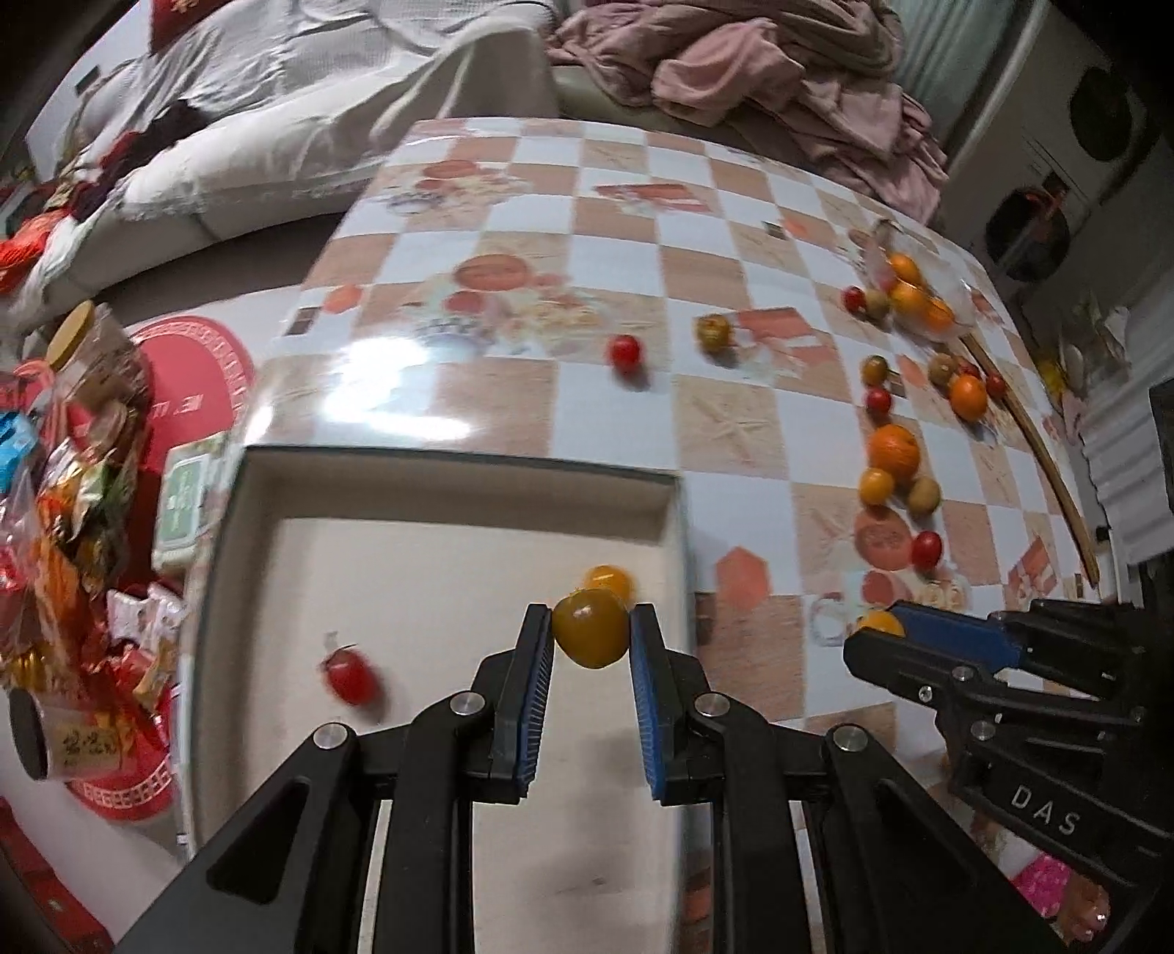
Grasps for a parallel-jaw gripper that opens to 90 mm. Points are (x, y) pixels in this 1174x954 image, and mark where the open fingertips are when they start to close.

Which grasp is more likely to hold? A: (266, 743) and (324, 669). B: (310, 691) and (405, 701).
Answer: B

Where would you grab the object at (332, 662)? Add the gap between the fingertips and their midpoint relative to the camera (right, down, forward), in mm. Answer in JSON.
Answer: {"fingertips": [[357, 729], [359, 625]], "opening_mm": 47, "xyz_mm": [-101, 76, 166]}

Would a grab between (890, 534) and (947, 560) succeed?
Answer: Yes

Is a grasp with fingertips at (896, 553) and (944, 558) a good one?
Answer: Yes

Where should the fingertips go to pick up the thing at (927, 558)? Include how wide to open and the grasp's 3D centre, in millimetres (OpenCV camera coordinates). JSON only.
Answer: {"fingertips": [[894, 545], [944, 561]], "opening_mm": 49, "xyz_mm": [204, 32, 226]}

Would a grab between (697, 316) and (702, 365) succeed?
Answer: Yes

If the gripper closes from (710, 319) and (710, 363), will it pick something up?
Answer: Yes

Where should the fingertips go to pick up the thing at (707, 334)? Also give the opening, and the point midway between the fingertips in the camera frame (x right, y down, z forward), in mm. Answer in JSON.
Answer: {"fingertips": [[678, 324], [741, 357]], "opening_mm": 44, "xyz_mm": [73, -100, 262]}

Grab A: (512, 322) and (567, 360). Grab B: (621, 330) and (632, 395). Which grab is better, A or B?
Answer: B

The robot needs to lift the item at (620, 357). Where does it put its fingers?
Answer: [[588, 352], [658, 371]]

